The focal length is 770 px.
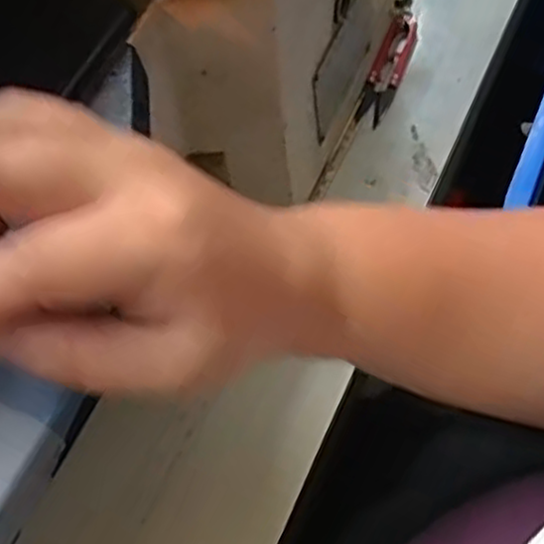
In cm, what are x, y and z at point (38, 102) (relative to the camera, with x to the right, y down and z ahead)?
(-6.9, -5.0, 23.6)

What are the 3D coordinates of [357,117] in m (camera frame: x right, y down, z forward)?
(0.061, -0.108, 0.536)

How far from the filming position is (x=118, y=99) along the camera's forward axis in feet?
1.041

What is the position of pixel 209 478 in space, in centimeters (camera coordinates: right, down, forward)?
(-3.2, 10.8, 40.6)

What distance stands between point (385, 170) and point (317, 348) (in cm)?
25.7

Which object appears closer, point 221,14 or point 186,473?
point 221,14

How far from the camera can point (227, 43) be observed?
36.8 cm

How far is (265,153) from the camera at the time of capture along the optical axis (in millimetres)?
431

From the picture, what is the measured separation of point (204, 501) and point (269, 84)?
8.62 inches

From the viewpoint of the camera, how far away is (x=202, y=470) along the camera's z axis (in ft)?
1.332

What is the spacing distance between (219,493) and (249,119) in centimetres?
19.7

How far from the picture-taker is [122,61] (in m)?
0.325

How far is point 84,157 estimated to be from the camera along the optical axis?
0.226 meters

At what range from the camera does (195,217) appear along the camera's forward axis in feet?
0.737

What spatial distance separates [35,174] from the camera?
0.716ft

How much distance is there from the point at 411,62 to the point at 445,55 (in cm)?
2.5

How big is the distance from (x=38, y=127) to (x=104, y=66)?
105mm

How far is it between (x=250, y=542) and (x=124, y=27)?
260 mm

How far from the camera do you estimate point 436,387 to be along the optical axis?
12.51 inches
